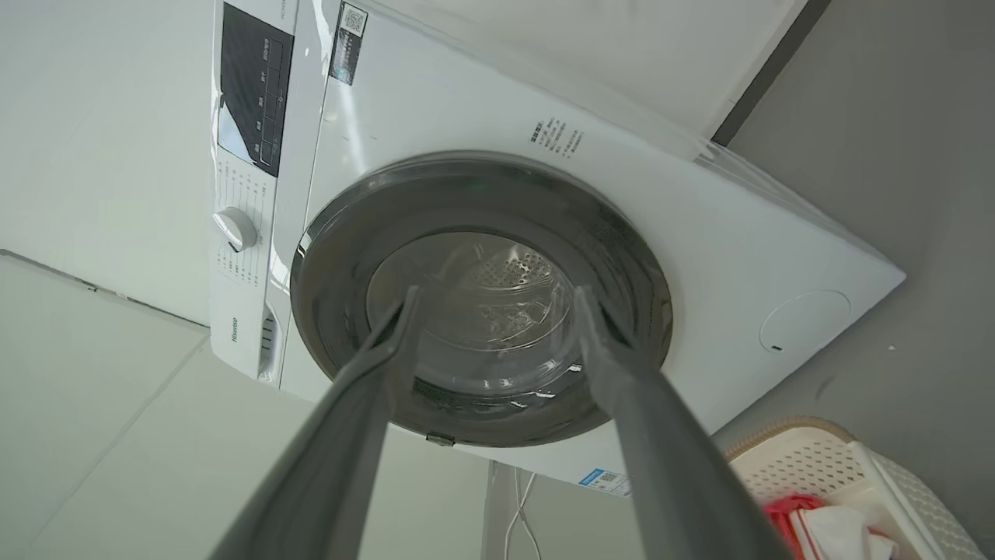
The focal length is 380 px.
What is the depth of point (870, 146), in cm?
58.3
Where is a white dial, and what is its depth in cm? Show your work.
Position in the image: (233, 222)
Edge pixels: (224, 208), (249, 246)
Apparent size = sqrt((249 - 224)**2 + (246 - 208)**2) = 45 px
Physical size ~ 5.4 cm
Depth = focal length * physical size / apparent size = 380 * 5.4 / 45 = 45.6 cm
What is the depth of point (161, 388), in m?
1.146
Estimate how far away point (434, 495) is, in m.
1.349
